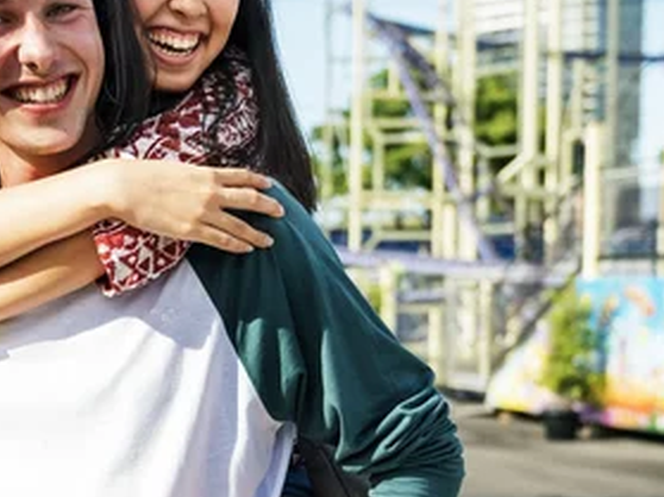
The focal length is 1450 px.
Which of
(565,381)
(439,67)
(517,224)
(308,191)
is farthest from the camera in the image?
(439,67)

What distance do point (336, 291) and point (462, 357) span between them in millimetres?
15628

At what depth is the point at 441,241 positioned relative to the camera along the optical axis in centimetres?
2281

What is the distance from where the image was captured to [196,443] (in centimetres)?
143

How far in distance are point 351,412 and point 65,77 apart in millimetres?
445

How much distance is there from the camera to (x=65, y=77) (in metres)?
1.48

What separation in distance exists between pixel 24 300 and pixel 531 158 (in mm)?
19710

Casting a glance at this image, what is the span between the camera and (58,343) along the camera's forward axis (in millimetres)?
1453

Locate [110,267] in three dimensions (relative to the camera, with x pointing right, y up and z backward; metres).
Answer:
(-0.21, -0.02, -1.40)

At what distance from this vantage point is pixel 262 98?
1.63 m

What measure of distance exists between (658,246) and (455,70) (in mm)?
12134

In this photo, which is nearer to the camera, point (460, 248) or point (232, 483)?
point (232, 483)

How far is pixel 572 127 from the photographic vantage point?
26.0 metres

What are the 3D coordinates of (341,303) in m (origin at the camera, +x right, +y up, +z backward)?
(0.01, -0.05, -1.45)

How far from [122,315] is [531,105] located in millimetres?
19287

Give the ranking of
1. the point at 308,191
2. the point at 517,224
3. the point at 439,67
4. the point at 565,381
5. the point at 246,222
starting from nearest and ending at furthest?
the point at 246,222
the point at 308,191
the point at 565,381
the point at 517,224
the point at 439,67

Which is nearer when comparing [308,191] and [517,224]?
[308,191]

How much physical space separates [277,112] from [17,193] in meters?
0.34

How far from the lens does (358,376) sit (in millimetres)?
1442

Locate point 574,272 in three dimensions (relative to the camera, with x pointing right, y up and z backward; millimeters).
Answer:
(2375, -233, -14112)

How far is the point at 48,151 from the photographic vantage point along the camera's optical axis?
149 centimetres

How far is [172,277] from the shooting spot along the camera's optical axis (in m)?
1.44

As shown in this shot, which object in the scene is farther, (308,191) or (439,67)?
(439,67)
